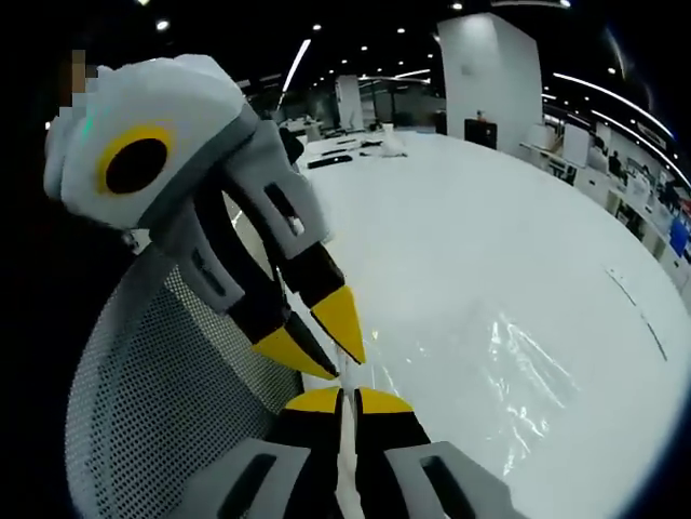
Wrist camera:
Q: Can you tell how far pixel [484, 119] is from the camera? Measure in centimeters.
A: roughly 169.7 cm
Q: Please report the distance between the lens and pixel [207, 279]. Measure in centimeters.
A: roughly 10.2 cm
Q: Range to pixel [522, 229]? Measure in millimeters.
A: roughly 347 mm
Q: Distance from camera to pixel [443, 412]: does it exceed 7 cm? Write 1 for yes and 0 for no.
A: 1
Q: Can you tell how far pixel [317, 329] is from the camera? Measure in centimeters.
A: roughly 24.4 cm
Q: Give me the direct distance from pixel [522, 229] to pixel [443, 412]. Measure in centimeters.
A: roughly 38.7 cm
